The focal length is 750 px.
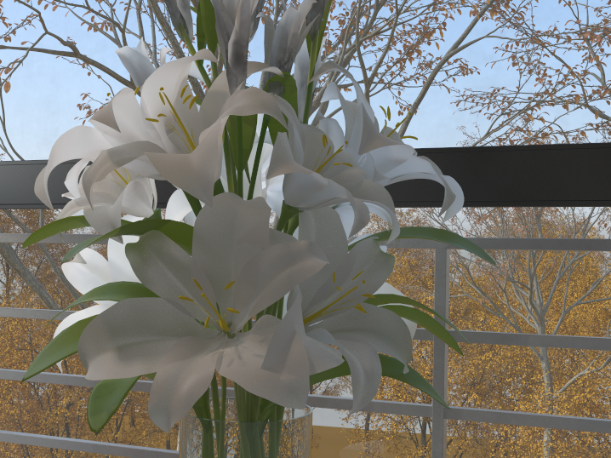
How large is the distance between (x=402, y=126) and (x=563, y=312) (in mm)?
21728

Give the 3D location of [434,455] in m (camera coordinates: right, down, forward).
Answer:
(0.80, 1.41, 4.67)

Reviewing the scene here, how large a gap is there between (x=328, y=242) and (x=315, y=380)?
137 mm

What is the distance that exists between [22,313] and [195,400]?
18.4ft

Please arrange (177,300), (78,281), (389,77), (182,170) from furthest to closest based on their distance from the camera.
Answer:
(389,77)
(78,281)
(177,300)
(182,170)

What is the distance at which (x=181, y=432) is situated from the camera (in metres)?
0.77

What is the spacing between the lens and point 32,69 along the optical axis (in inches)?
152

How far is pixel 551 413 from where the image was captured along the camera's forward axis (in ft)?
102

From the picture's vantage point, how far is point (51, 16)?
382cm

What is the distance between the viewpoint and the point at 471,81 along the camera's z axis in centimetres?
314

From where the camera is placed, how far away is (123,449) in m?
5.31

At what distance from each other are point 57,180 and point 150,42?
8.04 feet

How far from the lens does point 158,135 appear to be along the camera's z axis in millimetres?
716

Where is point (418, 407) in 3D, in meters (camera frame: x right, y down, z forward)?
(0.72, 1.14, 4.79)

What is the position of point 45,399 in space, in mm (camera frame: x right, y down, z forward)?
(-12571, 8249, 36189)

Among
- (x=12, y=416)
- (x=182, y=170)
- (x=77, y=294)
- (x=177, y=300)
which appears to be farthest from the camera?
(x=12, y=416)

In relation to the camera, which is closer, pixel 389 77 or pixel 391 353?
pixel 391 353

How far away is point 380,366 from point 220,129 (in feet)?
0.83

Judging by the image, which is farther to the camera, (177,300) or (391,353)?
(391,353)

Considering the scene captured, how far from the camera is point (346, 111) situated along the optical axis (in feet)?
2.68

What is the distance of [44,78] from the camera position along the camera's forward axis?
384cm

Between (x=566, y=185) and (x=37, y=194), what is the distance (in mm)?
777

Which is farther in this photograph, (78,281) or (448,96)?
(448,96)
